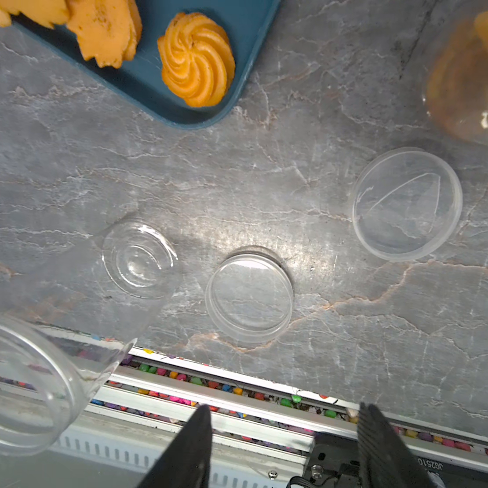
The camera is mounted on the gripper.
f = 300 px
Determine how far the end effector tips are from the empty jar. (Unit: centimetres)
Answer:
About 10.8 cm
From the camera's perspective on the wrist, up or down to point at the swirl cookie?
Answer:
Up
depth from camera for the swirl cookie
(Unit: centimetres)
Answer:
About 15.7 cm
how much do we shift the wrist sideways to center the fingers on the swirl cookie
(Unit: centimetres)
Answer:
4.7 cm to the left
